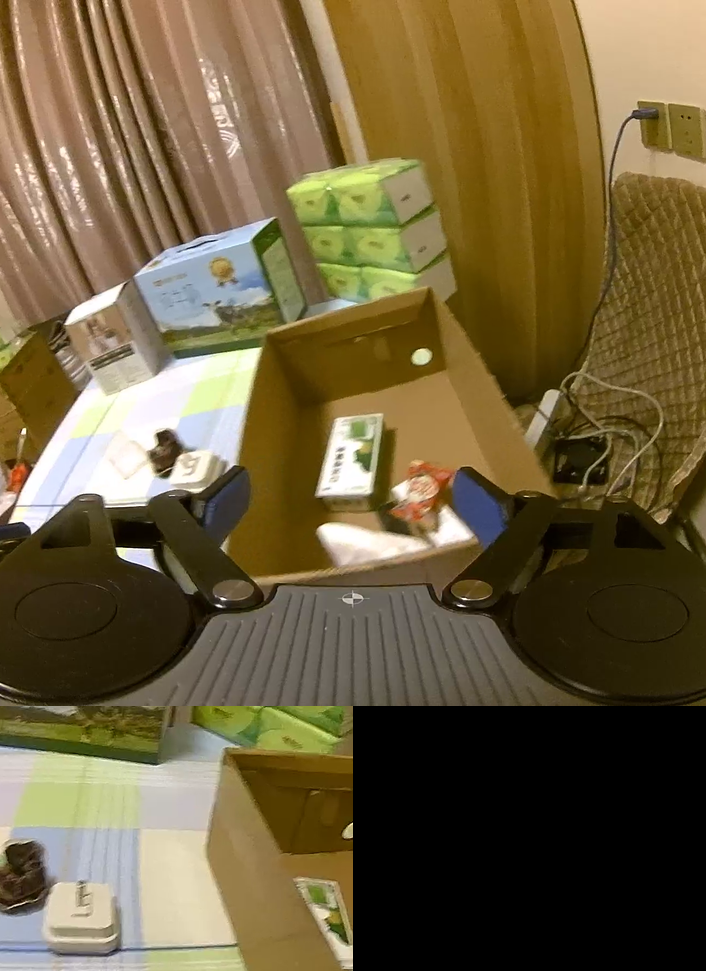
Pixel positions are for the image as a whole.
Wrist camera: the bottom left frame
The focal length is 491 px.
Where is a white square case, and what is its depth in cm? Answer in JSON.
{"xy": [82, 917], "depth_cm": 40.3}
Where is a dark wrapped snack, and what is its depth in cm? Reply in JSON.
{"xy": [15, 878], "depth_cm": 41.8}
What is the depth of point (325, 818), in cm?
54.5
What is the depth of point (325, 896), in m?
0.47
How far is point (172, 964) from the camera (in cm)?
42.3
